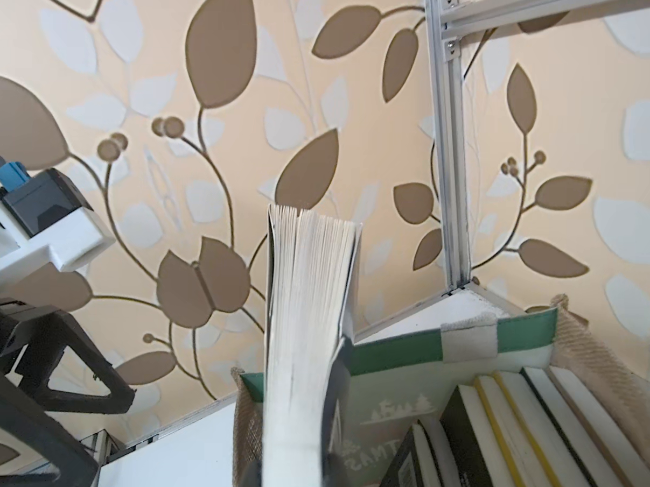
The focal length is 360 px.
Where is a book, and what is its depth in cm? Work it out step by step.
Position in the image: (289, 450)
Opposite edges: (264, 398), (343, 400)
Size in the image = sqrt((343 - 264)^2 + (400 - 398)^2) = 79 px
Real size: about 2.0 cm
Depth = focal length * real size / size in the image = 360 * 2.0 / 79 = 9.1 cm
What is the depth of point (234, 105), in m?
0.53
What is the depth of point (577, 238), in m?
0.48
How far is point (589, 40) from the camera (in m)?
0.39
